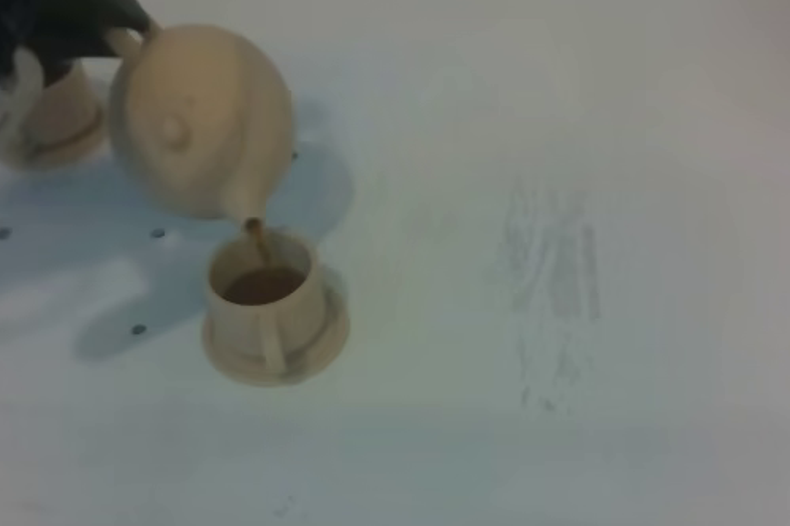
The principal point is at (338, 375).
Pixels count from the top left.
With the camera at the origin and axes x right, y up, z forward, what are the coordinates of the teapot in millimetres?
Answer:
(-52, 103, 360)
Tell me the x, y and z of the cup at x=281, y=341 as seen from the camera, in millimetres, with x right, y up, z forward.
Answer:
(-26, 15, 432)
